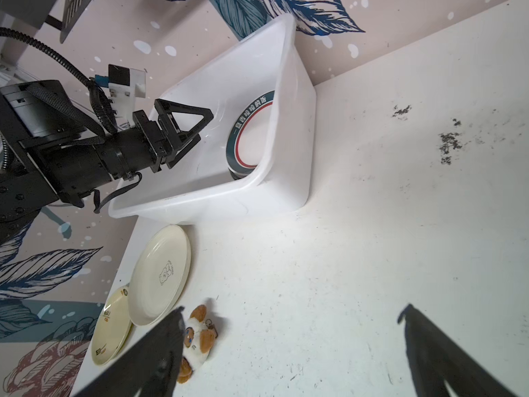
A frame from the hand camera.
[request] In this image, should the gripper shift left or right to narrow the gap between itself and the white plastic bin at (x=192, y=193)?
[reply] left
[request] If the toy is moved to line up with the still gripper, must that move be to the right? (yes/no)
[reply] Yes.
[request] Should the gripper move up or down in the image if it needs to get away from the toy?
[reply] up
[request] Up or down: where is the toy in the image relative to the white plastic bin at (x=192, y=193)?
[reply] down
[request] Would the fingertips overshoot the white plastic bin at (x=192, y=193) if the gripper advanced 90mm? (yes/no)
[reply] No.
